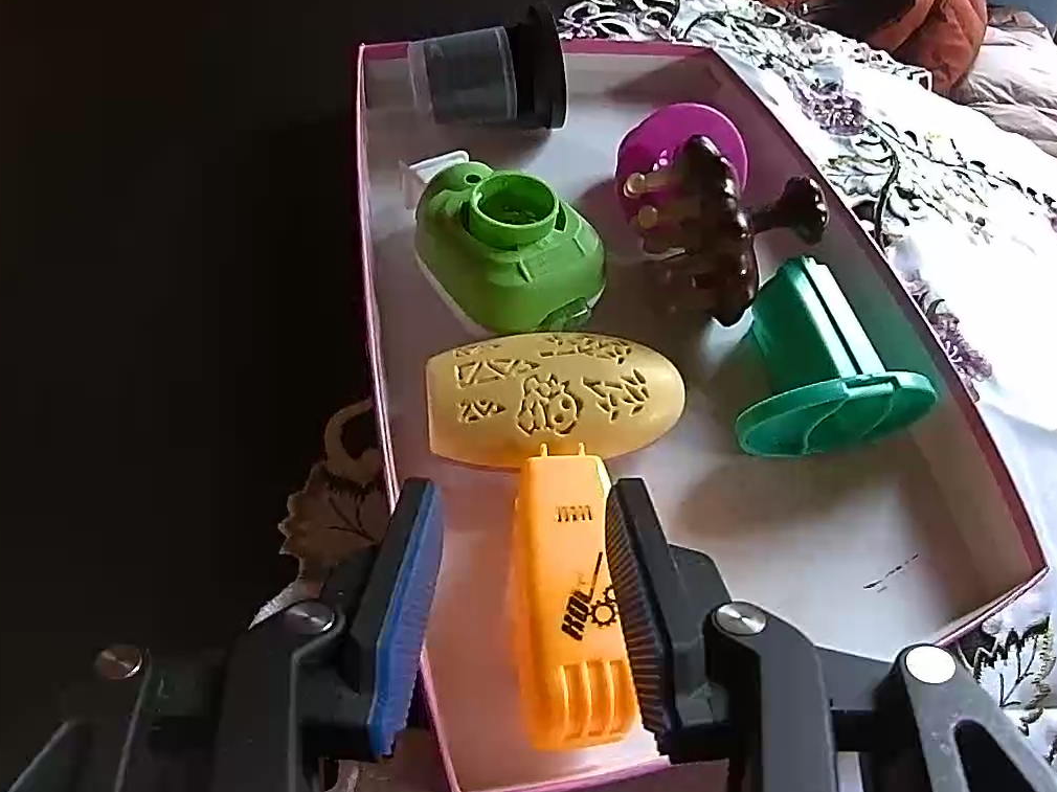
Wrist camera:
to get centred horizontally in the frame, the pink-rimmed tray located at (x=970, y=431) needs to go left.
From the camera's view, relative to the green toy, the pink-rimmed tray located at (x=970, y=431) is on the right.
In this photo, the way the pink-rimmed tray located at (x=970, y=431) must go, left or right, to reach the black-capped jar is left.
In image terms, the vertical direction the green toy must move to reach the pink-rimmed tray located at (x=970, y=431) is down.
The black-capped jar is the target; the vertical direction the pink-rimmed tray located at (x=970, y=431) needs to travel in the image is up.
